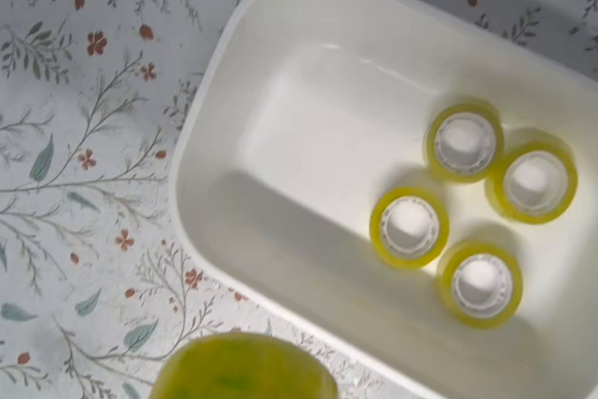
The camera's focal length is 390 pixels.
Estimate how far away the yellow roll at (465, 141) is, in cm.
22.2
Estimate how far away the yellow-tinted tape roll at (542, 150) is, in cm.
21.8
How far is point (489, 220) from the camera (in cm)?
25.1
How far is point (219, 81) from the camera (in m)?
0.210
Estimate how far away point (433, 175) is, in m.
0.254
